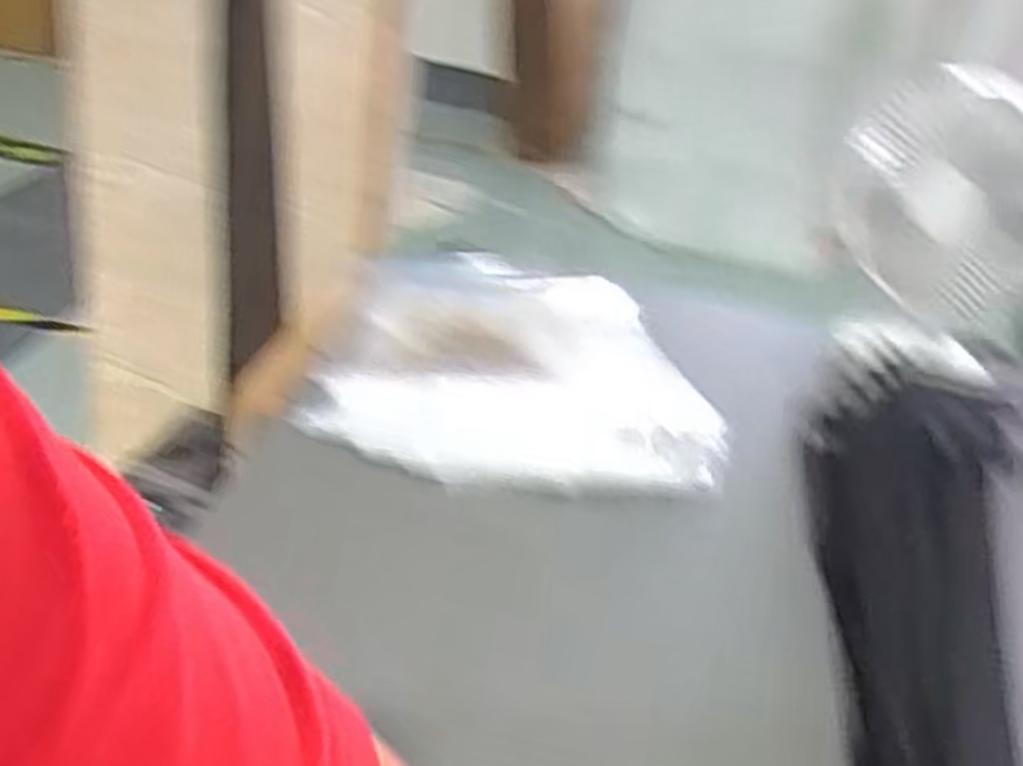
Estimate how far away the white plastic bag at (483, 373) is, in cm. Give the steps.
Opposite edges: (313, 370), (728, 455)
Actual span ≈ 34.1 cm
Apparent span = √((728 - 313)² + (455 - 370)²) = 424 px
Focal length ≈ 1050 px
Depth = focal length × actual span / apparent span = 1050 × 34.1 / 424 = 84.4 cm
